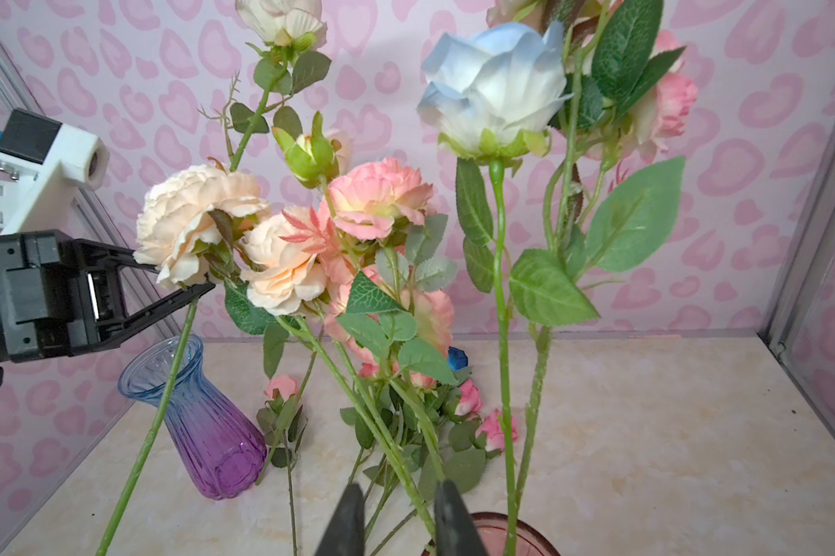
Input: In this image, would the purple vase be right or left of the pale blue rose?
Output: Left
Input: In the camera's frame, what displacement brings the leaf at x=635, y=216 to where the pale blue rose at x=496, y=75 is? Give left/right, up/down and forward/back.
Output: Left: 0.066 meters / up: 0.057 meters / back: 0.008 meters
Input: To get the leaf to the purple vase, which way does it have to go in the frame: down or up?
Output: Down
